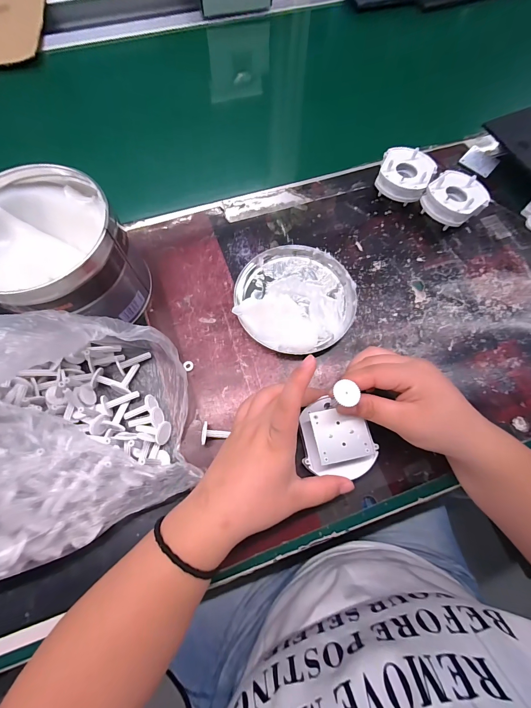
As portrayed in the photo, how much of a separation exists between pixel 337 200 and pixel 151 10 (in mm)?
665

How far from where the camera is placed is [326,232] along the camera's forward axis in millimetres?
364

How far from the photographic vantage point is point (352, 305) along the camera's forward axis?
327 mm

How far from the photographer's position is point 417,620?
22.5 cm

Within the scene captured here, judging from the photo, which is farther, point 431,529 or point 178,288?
point 431,529

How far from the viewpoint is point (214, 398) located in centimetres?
29.7

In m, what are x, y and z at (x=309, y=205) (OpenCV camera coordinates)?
(0.055, -0.188, 0.379)

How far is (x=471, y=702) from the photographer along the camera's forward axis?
17.0 centimetres

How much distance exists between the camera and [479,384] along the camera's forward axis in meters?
0.30

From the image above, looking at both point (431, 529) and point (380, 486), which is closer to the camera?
point (380, 486)

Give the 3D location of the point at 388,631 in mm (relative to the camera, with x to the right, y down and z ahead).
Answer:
(90, 204, 220)

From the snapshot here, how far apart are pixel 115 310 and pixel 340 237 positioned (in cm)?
26.7

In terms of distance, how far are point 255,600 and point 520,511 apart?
320 mm

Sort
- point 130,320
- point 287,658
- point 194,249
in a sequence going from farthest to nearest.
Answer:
point 194,249
point 130,320
point 287,658

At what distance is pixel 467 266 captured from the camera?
0.35m

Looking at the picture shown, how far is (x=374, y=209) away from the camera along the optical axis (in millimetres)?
378

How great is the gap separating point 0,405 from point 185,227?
0.847ft

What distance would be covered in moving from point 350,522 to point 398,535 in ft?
0.75

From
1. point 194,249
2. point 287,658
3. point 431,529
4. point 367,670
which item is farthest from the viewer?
point 431,529

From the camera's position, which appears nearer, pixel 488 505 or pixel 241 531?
pixel 241 531

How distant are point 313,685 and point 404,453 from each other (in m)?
0.18

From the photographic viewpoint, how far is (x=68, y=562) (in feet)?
0.83

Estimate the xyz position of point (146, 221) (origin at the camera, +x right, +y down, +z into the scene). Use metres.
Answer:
(-0.147, -0.163, 0.370)
